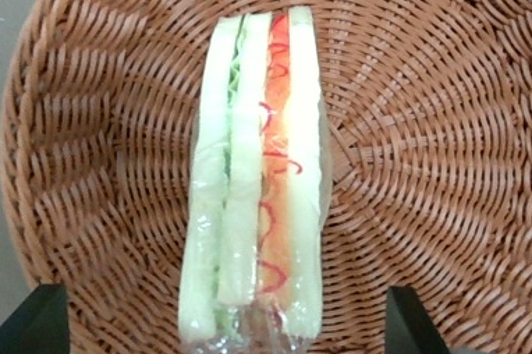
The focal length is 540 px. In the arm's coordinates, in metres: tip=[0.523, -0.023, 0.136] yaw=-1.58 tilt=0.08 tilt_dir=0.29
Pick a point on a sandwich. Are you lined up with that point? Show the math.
Sandwich: at (251, 198)
Spot straight below the gripper: (235, 276)
Offset right in the picture ≈ 0.005 m
Offset up in the picture ≈ 0.022 m
Picture right, in the arm's axes = (cos(yaw), sin(yaw)) = (cos(-1.58), sin(-1.58)) = (-0.009, -1.000)
Picture up, in the arm's axes = (-sin(yaw), cos(yaw)) = (1.000, -0.009)
Move = offset right * picture right + offset up * picture up = 0.005 * (-0.009, -1.000) + 0.022 * (1.000, -0.009) = (0.022, -0.005) m
Goal = tip + move = (0.523, -0.023) + (0.022, -0.005) = (0.545, -0.028) m
Length of the move = sqrt(0.022^2 + (-0.005)^2) = 0.023 m
Lined up (within 0.02 m)? 0.023 >= 0.02, so no
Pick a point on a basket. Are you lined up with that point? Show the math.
Basket: at (490, 128)
Spot straight below the gripper: (235, 276)
Offset right in the picture ≈ 0.124 m
Offset up in the picture ≈ 0.036 m
Picture right, in the arm's axes = (cos(yaw), sin(yaw)) = (cos(-1.58), sin(-1.58)) = (-0.009, -1.000)
Picture up, in the arm's axes = (-sin(yaw), cos(yaw)) = (1.000, -0.009)
Move = offset right * picture right + offset up * picture up = 0.124 * (-0.009, -1.000) + 0.036 * (1.000, -0.009) = (0.035, -0.124) m
Goal = tip + move = (0.523, -0.023) + (0.035, -0.124) = (0.558, -0.147) m
Length of the move = sqrt(0.035^2 + (-0.124)^2) = 0.129 m
Lined up (within 0.02 m)? 0.129 >= 0.02, so no
